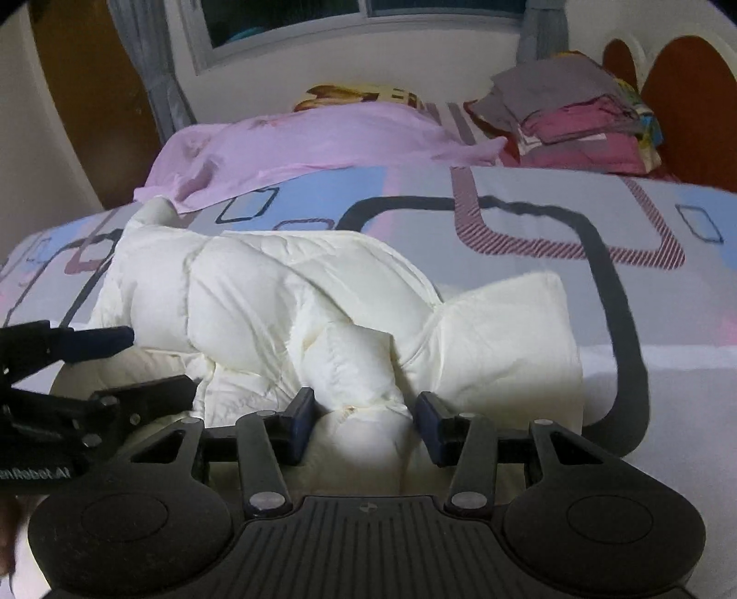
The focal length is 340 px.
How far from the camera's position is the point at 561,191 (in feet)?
0.907

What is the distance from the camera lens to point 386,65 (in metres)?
1.256

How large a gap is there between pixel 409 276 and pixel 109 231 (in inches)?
18.15

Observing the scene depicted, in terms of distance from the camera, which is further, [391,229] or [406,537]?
[391,229]

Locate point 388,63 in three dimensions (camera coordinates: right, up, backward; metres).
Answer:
(0.098, 1.159, -1.250)

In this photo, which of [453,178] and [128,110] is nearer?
[453,178]

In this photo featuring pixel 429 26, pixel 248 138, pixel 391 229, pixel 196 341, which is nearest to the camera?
pixel 196 341

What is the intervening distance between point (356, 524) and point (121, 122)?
230.0cm

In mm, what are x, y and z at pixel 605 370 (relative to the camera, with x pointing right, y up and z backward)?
(136, -30, -160)

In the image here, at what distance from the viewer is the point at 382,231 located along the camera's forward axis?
0.268 metres

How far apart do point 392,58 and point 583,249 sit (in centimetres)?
151.0

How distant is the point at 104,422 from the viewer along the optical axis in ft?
0.334

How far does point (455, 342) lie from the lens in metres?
0.131

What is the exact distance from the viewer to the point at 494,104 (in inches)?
43.06

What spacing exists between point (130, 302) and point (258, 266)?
0.337 ft

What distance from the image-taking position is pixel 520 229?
24.7 centimetres

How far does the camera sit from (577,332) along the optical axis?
0.179 metres
